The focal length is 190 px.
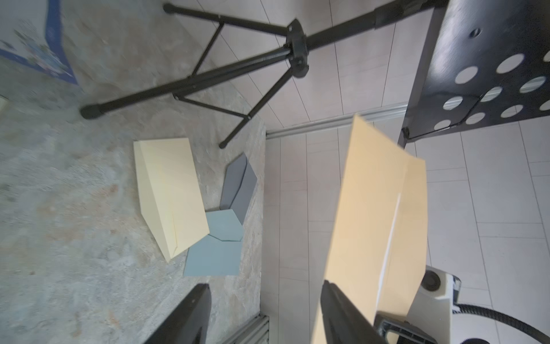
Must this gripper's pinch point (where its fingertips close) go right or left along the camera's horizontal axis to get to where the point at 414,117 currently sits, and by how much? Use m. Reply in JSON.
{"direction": "right", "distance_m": 0.219}

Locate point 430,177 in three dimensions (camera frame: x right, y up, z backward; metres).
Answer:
(0.543, 0.010, -0.635)

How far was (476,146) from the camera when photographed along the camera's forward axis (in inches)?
23.66

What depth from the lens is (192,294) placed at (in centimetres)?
8.3

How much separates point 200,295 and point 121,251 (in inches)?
12.10

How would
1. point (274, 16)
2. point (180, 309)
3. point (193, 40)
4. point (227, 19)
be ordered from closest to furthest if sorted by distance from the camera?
point (180, 309) < point (227, 19) < point (274, 16) < point (193, 40)

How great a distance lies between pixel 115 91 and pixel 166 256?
28.4 centimetres

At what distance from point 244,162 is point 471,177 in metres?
0.71

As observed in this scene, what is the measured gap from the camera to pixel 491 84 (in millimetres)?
260

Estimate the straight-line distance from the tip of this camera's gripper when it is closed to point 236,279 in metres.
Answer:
0.55

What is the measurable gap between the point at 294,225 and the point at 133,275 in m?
0.58

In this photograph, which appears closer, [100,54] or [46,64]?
[46,64]

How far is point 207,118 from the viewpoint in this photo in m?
0.51

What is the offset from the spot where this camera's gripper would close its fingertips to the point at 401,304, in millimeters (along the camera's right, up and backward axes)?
(148, -76, -115)

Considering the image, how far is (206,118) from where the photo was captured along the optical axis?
0.51 meters

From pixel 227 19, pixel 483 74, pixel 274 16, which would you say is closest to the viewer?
pixel 483 74

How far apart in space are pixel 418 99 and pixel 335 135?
20.92 inches

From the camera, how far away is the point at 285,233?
800mm

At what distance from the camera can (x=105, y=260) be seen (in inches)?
11.25

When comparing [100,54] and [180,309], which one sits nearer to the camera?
[180,309]

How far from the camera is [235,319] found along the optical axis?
57.0 cm

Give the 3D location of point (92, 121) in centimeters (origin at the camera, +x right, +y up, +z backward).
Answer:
(-25.5, 8.2, -28.0)

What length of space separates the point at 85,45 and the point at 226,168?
360 mm

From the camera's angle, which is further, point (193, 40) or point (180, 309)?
point (193, 40)

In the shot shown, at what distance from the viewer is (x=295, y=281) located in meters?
0.75

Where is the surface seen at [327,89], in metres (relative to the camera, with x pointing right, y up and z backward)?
(0.201, 0.284, -0.634)

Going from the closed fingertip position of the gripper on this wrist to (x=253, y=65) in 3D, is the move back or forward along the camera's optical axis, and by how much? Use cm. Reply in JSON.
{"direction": "forward", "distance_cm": 19.4}
